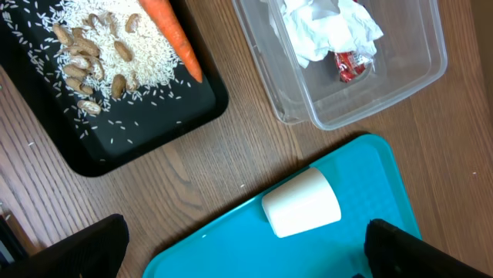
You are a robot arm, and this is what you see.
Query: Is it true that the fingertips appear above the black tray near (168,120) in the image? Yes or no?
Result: No.
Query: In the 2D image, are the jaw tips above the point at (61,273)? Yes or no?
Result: Yes.
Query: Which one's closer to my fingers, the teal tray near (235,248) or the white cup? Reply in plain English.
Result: Comparing distances from the fingertips to the teal tray near (235,248) and to the white cup, the shorter one belongs to the white cup.
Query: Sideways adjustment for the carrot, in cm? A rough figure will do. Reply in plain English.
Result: The left-right offset of the carrot with respect to the end effector is 9 cm to the left.
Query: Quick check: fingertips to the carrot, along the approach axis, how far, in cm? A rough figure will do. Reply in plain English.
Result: Measured along the approach axis, the fingertips are short of the carrot by 23 cm.
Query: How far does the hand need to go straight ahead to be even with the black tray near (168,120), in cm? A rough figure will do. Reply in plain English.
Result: The axial distance from the jaws to the black tray near (168,120) is 22 cm.
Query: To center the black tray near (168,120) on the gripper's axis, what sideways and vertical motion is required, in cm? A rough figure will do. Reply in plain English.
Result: The sideways and vertical offset from the gripper's axis to the black tray near (168,120) is 10 cm to the left and 4 cm down.
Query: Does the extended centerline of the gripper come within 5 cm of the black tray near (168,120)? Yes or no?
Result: no
